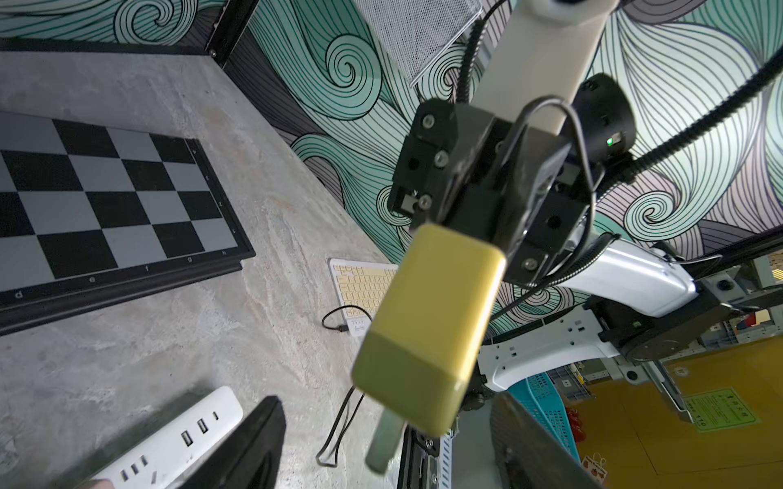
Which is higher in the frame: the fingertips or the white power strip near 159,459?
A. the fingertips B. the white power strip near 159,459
A
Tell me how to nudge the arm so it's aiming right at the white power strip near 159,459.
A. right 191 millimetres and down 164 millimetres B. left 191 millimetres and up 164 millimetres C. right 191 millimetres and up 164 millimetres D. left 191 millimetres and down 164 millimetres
D
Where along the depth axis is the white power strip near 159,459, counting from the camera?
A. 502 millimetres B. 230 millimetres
B
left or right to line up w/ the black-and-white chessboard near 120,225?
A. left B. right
A
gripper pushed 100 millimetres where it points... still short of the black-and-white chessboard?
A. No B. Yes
B
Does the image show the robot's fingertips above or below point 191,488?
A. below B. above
B
